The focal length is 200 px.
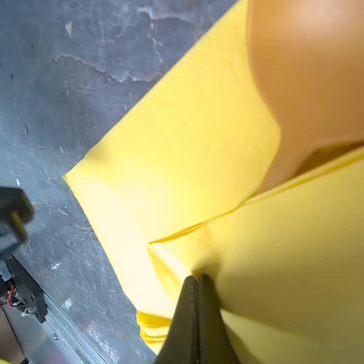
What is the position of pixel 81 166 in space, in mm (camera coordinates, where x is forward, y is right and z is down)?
(127, -60, -9)

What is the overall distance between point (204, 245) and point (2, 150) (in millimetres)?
220

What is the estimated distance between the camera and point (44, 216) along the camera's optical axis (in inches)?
7.67

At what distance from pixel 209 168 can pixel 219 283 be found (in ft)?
0.152

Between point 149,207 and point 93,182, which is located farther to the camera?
point 93,182

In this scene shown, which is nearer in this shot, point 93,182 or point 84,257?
point 93,182

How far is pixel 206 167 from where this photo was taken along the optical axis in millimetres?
75

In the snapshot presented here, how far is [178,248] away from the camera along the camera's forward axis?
95 mm

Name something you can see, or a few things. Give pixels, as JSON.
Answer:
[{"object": "orange spoon bowl", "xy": [354, 69]}]

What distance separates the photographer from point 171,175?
86mm

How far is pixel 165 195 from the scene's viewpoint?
93 mm

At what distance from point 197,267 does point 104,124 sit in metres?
0.078

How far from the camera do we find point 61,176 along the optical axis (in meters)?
0.151

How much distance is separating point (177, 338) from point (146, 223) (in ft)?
0.172

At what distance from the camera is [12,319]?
0.539m

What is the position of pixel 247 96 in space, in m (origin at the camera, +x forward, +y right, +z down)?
(0.058, 0.019, -0.024)

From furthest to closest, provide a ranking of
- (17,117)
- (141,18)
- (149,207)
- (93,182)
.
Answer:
1. (17,117)
2. (93,182)
3. (149,207)
4. (141,18)

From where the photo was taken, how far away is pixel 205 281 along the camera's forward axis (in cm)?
8.7
